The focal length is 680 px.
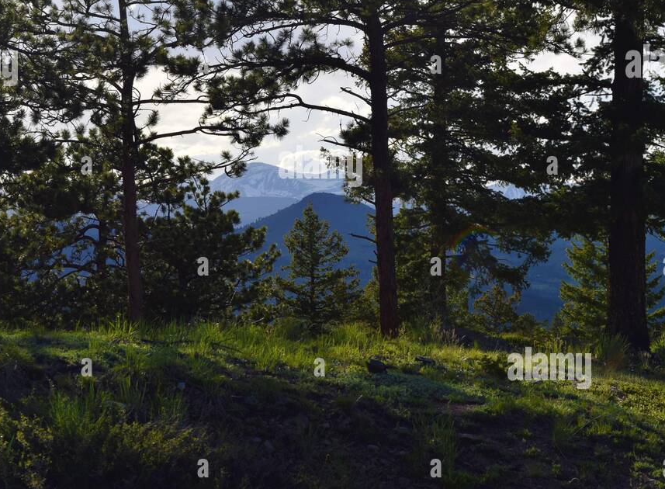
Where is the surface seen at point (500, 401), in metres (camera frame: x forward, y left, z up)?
(8.14, -1.97, -1.84)

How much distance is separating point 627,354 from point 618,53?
6732 mm

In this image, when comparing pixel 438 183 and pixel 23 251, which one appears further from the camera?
pixel 23 251

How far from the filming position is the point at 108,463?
550cm

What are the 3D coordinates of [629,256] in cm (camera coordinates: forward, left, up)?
(1502, -651, -25)

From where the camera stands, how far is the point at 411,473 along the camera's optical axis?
632 cm

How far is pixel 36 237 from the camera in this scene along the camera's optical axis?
24.2 m

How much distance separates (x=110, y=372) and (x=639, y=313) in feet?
39.7

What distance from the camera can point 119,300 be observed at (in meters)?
23.9

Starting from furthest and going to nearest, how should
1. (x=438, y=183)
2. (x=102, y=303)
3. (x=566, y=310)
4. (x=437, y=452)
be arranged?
(x=566, y=310) → (x=102, y=303) → (x=438, y=183) → (x=437, y=452)

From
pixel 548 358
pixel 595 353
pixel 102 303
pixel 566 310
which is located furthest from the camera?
pixel 566 310

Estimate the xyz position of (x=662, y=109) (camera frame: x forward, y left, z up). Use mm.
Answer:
(15085, -7346, 3008)

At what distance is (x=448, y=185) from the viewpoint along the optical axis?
66.3ft

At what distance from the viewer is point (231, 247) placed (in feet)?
84.6

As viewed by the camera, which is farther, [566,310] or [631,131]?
[566,310]

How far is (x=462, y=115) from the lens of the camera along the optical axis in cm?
1734

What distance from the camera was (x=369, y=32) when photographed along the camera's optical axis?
14.7 m

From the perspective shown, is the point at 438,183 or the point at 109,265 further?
the point at 109,265

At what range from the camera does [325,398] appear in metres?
7.54

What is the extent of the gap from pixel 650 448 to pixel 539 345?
24.6ft

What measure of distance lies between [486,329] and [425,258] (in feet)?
46.6

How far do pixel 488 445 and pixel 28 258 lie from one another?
20875mm

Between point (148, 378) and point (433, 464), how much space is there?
2969 mm
